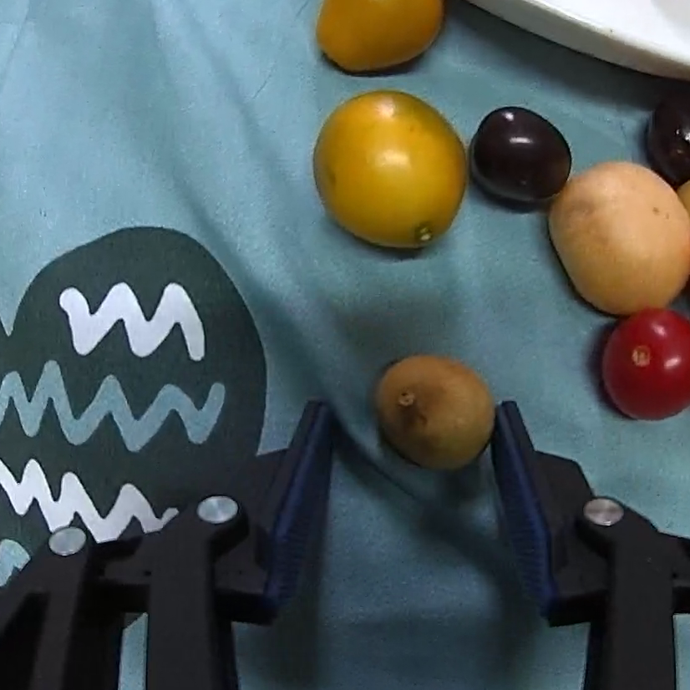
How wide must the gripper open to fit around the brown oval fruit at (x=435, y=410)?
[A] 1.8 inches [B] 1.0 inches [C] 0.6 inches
B
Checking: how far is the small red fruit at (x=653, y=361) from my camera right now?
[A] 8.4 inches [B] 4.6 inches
B
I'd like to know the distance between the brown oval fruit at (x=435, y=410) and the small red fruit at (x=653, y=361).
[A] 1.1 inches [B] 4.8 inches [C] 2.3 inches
C
